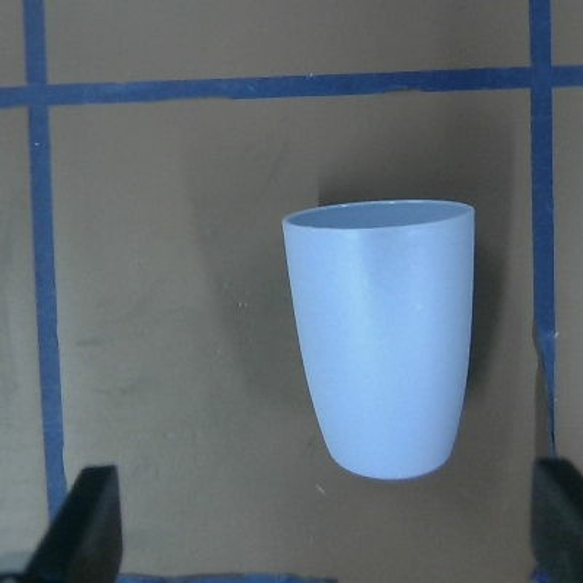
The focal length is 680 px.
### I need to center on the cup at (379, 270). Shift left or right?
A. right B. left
A

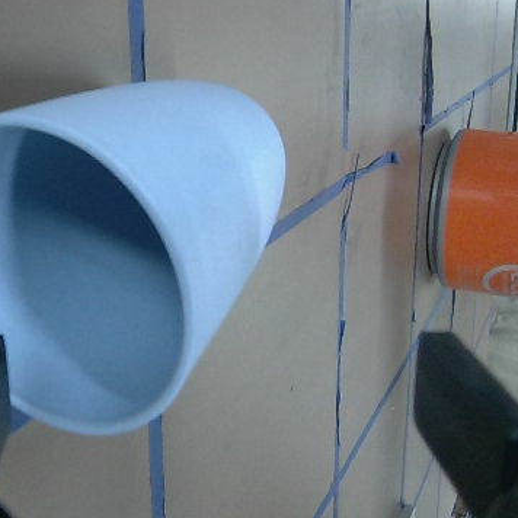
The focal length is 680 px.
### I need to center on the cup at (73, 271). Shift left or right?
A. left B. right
A

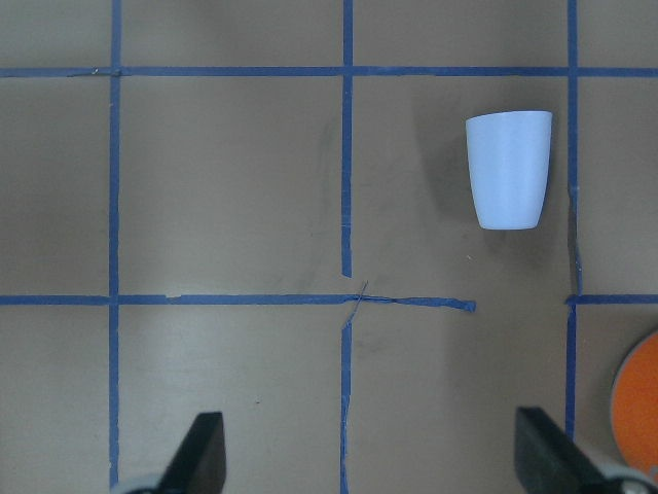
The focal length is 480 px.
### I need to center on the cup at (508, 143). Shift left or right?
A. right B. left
A

